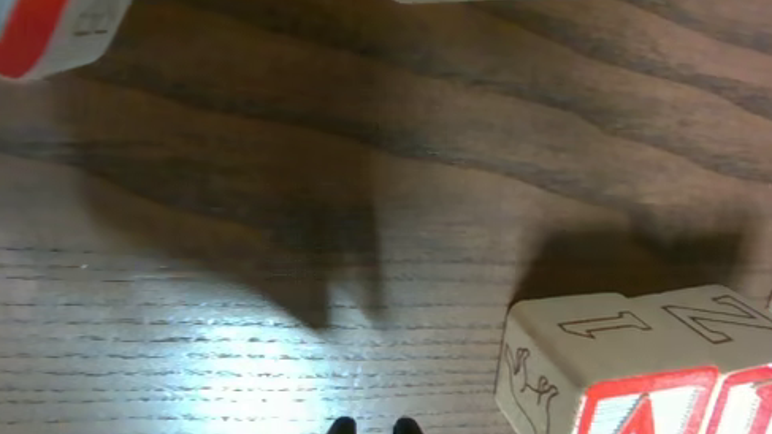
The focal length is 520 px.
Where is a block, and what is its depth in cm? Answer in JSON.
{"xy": [604, 390], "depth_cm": 9.2}
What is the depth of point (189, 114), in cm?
8.4
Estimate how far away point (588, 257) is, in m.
0.116
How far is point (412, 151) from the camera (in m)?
0.096
